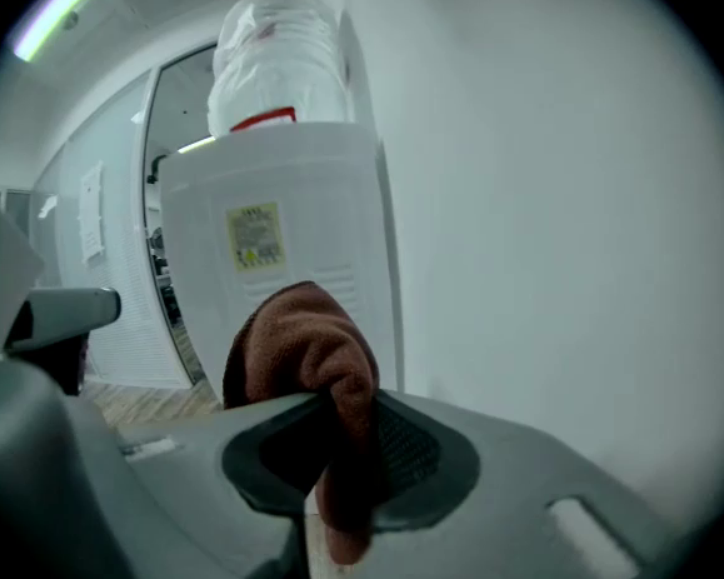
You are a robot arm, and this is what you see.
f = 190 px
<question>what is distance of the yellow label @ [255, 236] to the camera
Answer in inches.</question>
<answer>7.5</answer>
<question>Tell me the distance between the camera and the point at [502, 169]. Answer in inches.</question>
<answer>3.4</answer>
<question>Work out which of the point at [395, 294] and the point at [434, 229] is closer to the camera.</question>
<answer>point at [434, 229]</answer>
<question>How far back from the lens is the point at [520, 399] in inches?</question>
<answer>3.7</answer>
